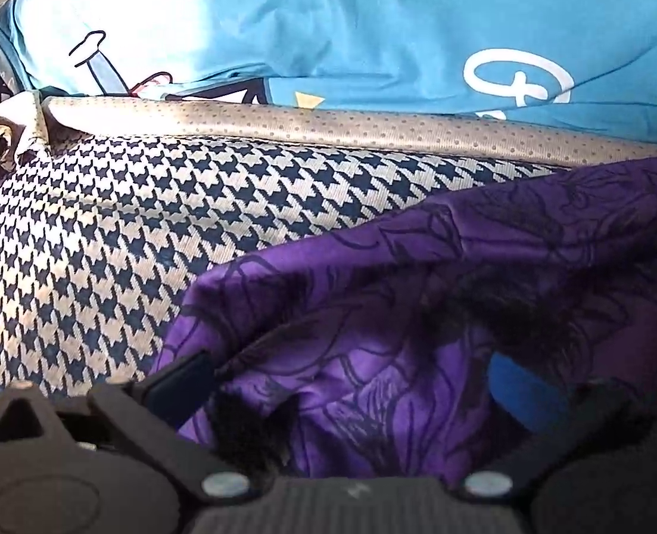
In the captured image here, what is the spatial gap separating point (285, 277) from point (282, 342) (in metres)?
0.032

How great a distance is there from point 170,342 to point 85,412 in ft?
0.365

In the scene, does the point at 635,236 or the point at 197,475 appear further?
the point at 635,236

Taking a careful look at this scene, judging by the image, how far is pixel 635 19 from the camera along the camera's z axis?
0.214 m

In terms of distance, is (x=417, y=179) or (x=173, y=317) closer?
(x=173, y=317)

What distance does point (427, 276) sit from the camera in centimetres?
18.1

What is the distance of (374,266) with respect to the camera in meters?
0.177

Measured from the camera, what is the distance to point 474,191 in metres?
0.195

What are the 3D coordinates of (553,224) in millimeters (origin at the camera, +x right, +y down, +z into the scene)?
(100, -18, 180)

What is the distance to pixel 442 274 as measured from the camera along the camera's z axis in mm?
182

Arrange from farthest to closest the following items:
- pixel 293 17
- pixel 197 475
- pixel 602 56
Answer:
pixel 293 17
pixel 602 56
pixel 197 475

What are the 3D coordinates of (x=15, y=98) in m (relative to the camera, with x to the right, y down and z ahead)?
(-0.360, -0.184, 0.384)

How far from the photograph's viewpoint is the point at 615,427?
7.2 cm

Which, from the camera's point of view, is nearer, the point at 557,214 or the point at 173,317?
the point at 557,214

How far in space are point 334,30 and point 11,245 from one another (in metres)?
0.307

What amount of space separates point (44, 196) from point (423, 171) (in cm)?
31.2

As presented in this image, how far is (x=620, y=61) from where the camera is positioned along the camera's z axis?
233 millimetres

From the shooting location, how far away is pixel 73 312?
0.821 ft

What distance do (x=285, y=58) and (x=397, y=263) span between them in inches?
8.56

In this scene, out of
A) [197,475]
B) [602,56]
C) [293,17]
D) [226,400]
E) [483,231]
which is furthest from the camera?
[293,17]

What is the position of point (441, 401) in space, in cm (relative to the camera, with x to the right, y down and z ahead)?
(4.2, 5.1, 15.9)

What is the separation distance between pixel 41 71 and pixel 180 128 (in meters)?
0.249

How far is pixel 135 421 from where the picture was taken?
7.7 centimetres
